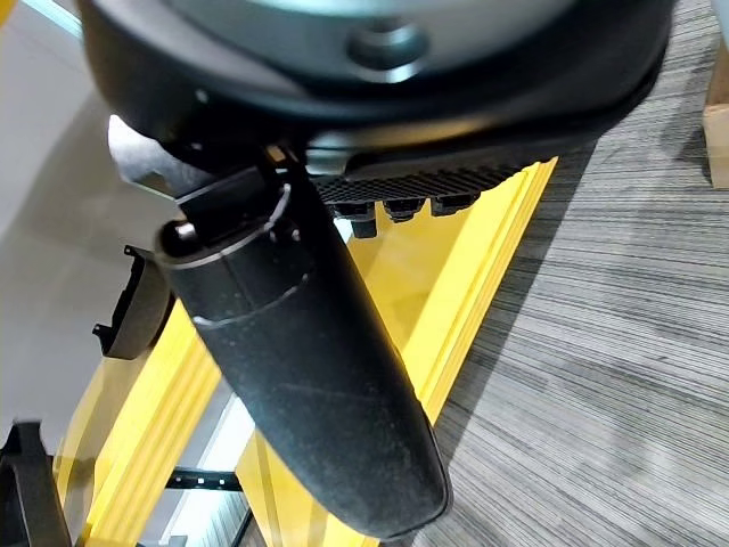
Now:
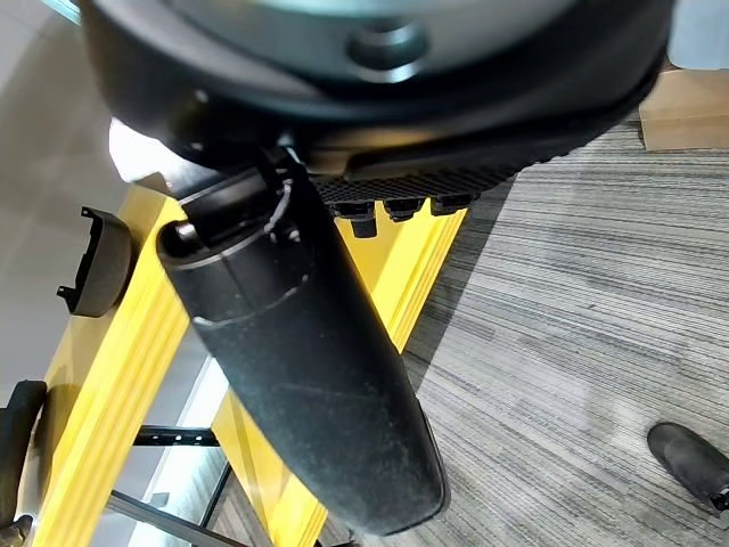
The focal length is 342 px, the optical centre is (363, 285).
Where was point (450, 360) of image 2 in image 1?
[496, 411]
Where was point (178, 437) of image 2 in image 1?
[200, 480]
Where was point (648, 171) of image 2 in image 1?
[718, 210]
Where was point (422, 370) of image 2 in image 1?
[463, 421]
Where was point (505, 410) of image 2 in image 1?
[563, 474]
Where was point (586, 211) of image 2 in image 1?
[647, 252]
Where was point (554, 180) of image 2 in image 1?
[608, 218]
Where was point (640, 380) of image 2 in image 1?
[725, 446]
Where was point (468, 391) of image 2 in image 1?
[518, 449]
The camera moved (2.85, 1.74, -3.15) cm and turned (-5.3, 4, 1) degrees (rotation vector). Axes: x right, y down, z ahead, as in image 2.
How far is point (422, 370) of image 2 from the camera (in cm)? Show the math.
In image 1: (463, 421)
Lens distortion: small
Without the rotation = (463, 421) rotated by (5.3, -4, -1) degrees = (437, 382)
Disparity in x = 437 - 422 = 15 px
Pixels from centre = 437 - 363 = 74 px
Depth = (focal length × move right - pixels from centre × move ahead) / disparity = (342 × 2.85 - 74 × (-3.15)) / 15 = (974.7 - (-233.1)) / 15 = 1207.8 / 15 = 80.5 cm
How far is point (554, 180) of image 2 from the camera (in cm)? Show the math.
In image 1: (608, 218)
Lens distortion: small
Without the rotation = (608, 218) rotated by (5.3, -4, -1) degrees = (577, 184)
Disparity in x = 577 - 554 = 23 px
Pixels from centre = 577 - 363 = 214 px
Depth = (focal length × move right - pixels from centre × move ahead) / disparity = (342 × 2.85 - 214 × (-3.15)) / 23 = (974.7 - (-674.1)) / 23 = 1648.8 / 23 = 71.7 cm
